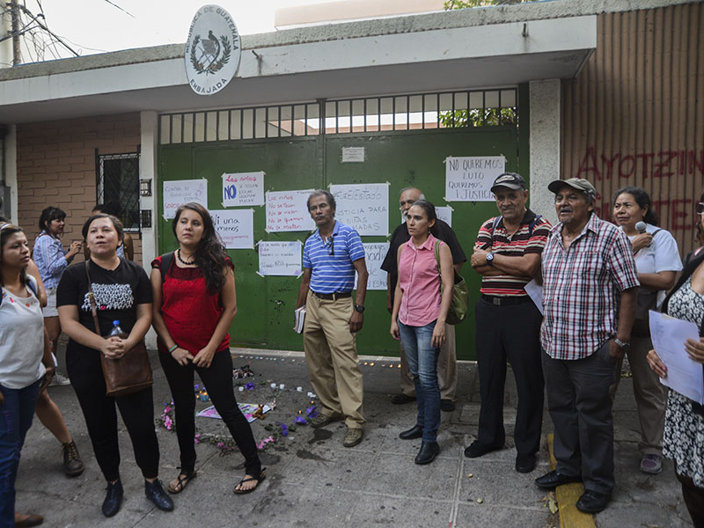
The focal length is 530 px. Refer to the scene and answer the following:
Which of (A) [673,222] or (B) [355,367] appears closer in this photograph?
(B) [355,367]

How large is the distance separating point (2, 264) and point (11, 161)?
6.42 meters

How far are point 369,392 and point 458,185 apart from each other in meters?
2.63

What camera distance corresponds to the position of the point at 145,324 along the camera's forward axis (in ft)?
10.5

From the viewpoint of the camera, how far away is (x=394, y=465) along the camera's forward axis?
3827 millimetres

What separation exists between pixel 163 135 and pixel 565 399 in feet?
21.1

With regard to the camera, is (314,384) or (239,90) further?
(239,90)

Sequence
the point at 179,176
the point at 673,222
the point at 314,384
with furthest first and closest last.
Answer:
the point at 179,176
the point at 673,222
the point at 314,384

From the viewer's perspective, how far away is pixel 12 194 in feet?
26.7

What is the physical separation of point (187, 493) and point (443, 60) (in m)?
4.44

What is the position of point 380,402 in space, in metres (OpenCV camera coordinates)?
(0.28, 1.35, 5.19)

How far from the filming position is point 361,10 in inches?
912

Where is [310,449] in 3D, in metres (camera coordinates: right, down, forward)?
(-0.33, 1.44, 4.13)

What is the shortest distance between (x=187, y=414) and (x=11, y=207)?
6570mm

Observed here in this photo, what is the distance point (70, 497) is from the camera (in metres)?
3.45

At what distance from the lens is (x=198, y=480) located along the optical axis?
3637 millimetres

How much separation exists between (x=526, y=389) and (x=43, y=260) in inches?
185

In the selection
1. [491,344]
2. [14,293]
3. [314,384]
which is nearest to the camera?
[14,293]

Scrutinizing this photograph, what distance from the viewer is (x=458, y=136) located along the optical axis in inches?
248

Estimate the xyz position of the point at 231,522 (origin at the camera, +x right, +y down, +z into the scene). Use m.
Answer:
(-0.72, 1.53, 3.14)

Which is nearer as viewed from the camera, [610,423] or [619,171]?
[610,423]

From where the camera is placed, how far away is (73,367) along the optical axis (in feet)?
10.2

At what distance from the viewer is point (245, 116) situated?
23.9ft
